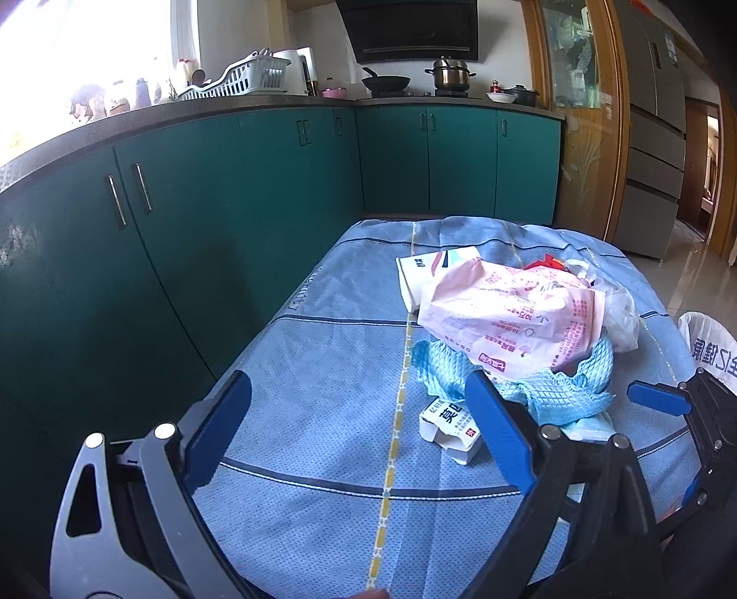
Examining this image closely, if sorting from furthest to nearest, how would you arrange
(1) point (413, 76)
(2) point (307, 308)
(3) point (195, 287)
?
(1) point (413, 76), (3) point (195, 287), (2) point (307, 308)

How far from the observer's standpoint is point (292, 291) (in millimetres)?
977

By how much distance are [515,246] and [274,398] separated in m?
0.373

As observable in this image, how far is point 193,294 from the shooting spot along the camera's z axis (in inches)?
21.04

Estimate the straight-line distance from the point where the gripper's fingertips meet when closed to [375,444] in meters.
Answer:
0.075

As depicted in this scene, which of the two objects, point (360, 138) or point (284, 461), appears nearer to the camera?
point (284, 461)

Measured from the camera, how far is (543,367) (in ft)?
0.508

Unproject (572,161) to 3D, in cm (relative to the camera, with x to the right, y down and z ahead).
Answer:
(120.6, -76.0, 111.0)

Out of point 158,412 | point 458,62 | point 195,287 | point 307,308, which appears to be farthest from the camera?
point 458,62

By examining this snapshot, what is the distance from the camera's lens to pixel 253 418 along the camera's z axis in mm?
194

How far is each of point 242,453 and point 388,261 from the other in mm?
283

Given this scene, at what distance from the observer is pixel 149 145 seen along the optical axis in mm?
354

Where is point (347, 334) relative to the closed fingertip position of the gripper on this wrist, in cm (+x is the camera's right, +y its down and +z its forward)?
(-0.9, 0.1, 13.5)

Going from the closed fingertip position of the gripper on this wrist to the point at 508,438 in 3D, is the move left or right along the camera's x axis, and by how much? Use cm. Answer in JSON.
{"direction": "right", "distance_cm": 4.8}

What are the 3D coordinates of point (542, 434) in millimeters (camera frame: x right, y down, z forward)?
(56, 42, 65)

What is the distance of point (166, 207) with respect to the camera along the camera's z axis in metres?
0.430

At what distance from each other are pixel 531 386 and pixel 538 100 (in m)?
2.131

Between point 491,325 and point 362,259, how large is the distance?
8.86 inches

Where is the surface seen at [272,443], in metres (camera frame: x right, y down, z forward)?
(-0.061, 0.106, 0.176)

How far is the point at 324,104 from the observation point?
101.4 centimetres

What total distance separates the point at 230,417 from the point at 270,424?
0.384 feet

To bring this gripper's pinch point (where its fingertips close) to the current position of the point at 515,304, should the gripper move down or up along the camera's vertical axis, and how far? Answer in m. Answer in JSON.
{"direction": "up", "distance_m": 0.029}

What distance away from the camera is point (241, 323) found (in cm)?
71.2

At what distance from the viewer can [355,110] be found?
1417 millimetres

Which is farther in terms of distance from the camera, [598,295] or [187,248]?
[187,248]

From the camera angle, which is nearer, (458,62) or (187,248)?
(187,248)

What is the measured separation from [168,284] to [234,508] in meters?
0.468
